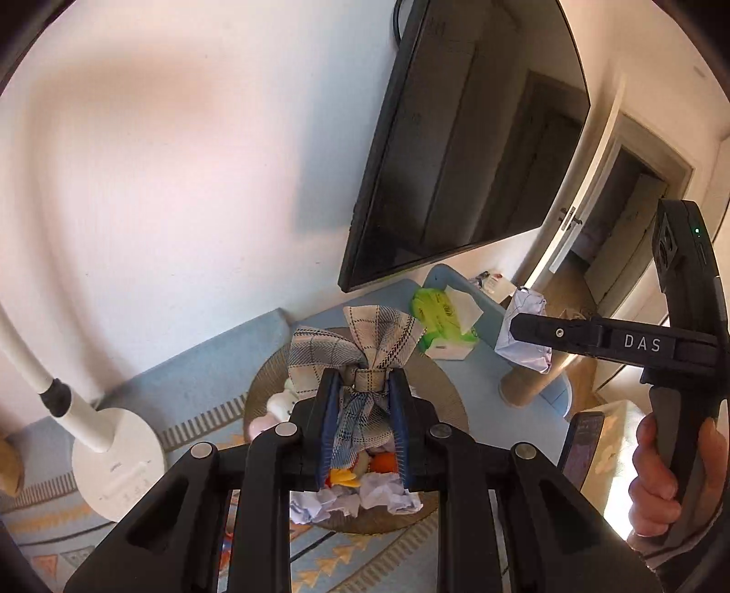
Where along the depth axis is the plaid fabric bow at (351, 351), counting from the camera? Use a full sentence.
The plaid fabric bow at (351, 351) is at a depth of 12.1 cm.
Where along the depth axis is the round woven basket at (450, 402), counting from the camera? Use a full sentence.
The round woven basket at (450, 402) is at a depth of 34.6 cm.
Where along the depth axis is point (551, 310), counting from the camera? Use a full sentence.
Point (551, 310) is at a depth of 257.4 cm.
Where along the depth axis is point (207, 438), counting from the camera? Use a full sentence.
Point (207, 438) is at a depth of 28.9 cm.
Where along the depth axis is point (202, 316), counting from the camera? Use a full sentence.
Point (202, 316) is at a depth of 32.4 cm.
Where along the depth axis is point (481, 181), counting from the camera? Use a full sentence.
Point (481, 181) is at a depth of 36.3 cm.
